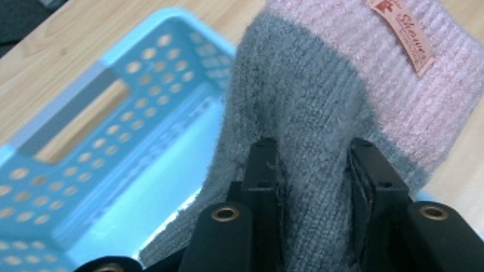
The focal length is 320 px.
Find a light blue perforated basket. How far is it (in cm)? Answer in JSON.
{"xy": [73, 210], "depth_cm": 27.1}
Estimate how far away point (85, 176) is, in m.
0.260
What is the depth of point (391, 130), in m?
0.126
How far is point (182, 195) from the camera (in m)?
0.277
